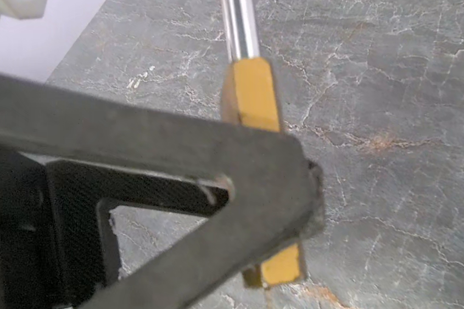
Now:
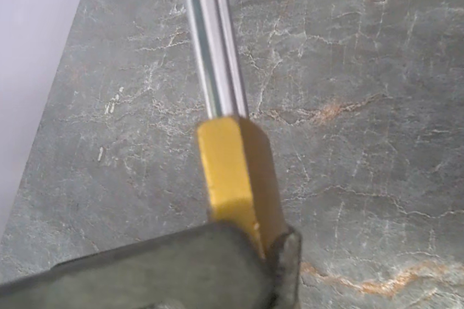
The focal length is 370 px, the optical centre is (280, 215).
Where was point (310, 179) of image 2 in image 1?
[347, 204]
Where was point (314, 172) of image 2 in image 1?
[353, 198]
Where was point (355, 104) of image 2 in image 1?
[408, 142]
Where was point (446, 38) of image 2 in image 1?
out of view
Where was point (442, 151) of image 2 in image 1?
out of view
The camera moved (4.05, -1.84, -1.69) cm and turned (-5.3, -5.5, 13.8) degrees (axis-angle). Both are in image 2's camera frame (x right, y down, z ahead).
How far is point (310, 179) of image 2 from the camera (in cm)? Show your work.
In image 1: (347, 204)
Lens distortion: small
With the camera's turn undone = (347, 204) rotated by (5.3, 5.5, -13.8) degrees = (376, 149)
Parallax in x = 376 - 310 = 66 px
Pixels from centre = 376 - 280 = 96 px
Depth = (focal length * move right - pixels from centre * move ahead) / parallax = (370 * 4.05 - 96 * (-1.69)) / 66 = (1498.5 - (-162.24)) / 66 = 1660.74 / 66 = 25.2 cm
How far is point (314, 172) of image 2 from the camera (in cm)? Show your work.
In image 1: (353, 198)
Lens distortion: small
With the camera's turn undone = (353, 198) rotated by (5.3, 5.5, -13.8) degrees = (381, 141)
Parallax in x = 381 - 314 = 67 px
Pixels from centre = 381 - 280 = 101 px
Depth = (focal length * move right - pixels from centre * move ahead) / parallax = (370 * 4.05 - 101 * (-1.69)) / 67 = (1498.5 - (-170.69)) / 67 = 1669.19 / 67 = 24.9 cm
